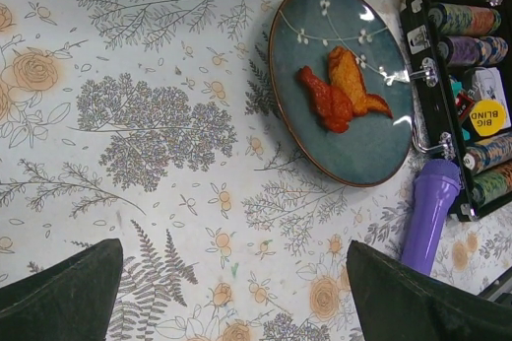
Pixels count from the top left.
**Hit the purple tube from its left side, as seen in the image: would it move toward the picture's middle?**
no

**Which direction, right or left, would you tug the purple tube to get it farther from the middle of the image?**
right

